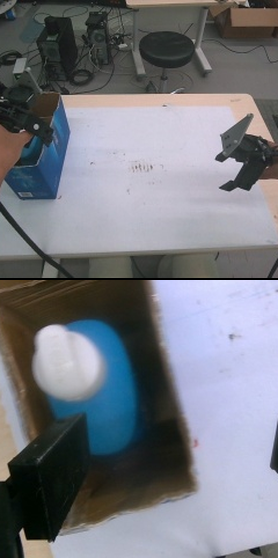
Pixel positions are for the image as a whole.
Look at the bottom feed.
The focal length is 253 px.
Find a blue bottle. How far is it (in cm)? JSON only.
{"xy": [110, 413], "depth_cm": 14.6}
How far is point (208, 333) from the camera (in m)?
0.303
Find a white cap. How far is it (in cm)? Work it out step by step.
Position in the image: (67, 361)
Edges: (65, 399), (72, 331)
Apparent span = √((72 - 65)² + (399 - 331)²) = 68 px
Real span ≈ 3.2 cm
Depth = focal length × real span / apparent span = 253 × 3.2 / 68 = 11.9 cm
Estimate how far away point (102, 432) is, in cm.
15.1
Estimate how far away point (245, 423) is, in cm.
30.4
